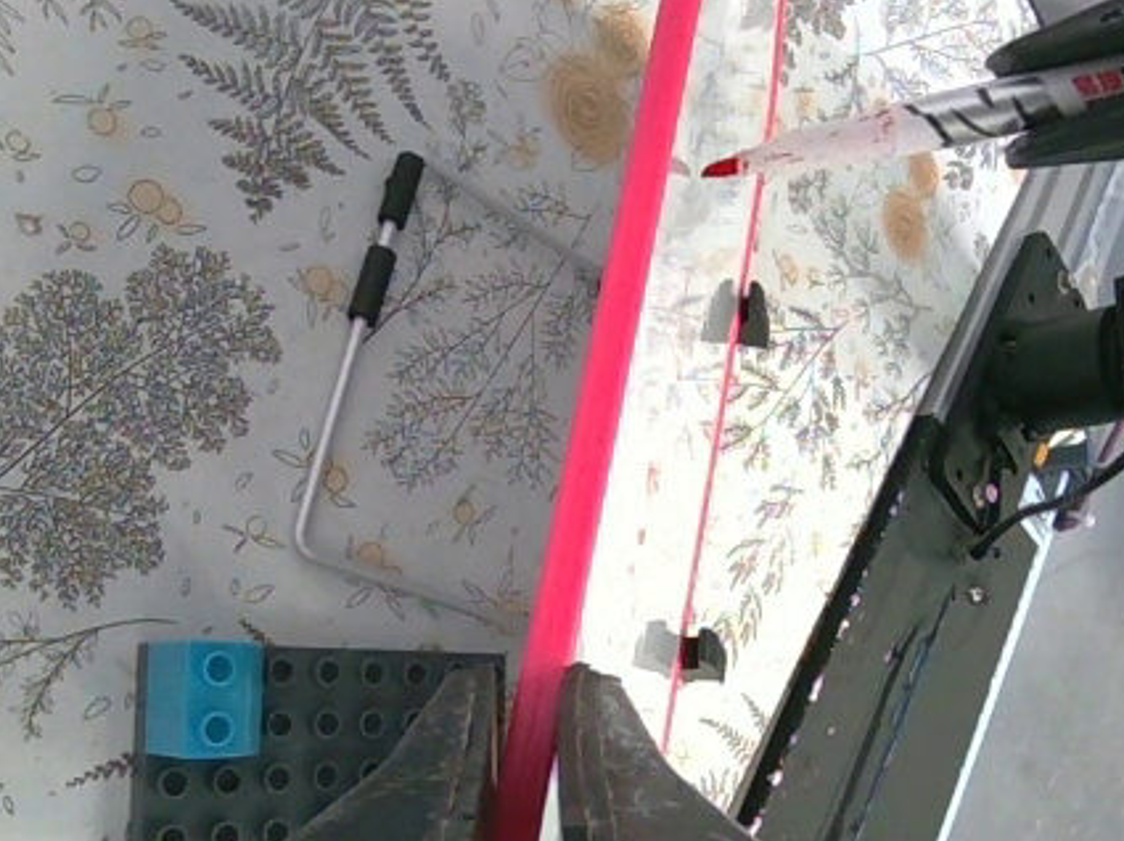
Q1. If crop_x is updated from the black grip's center x to the blue block at (x=199, y=696)'s center x, does the crop move toward the right or left?
A1. left

Q2. If the black grip and the blue block at (x=199, y=696) are sorted by x with reverse=False, which ends up last, the blue block at (x=199, y=696) or the black grip?
A2. the black grip

